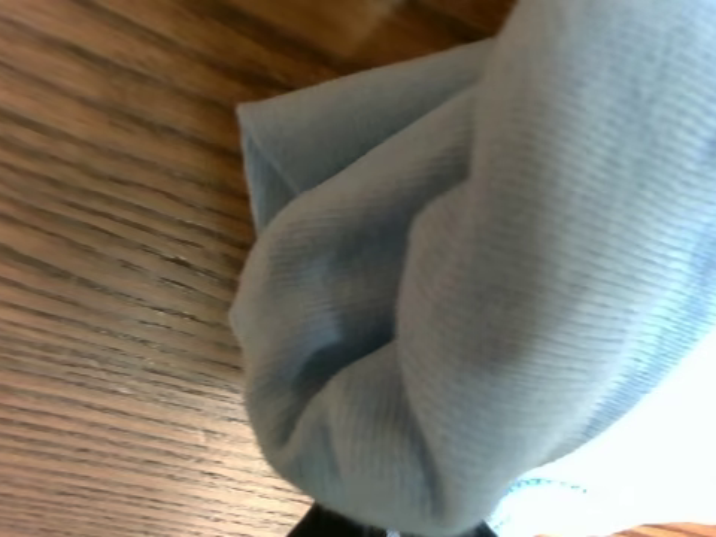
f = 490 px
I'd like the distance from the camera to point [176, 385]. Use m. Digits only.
0.088
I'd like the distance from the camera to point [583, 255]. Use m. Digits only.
0.054
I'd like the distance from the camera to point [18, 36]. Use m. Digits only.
0.064
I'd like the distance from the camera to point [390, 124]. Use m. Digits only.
0.065
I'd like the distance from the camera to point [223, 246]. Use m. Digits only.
0.077
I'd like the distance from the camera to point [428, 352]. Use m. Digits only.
0.060
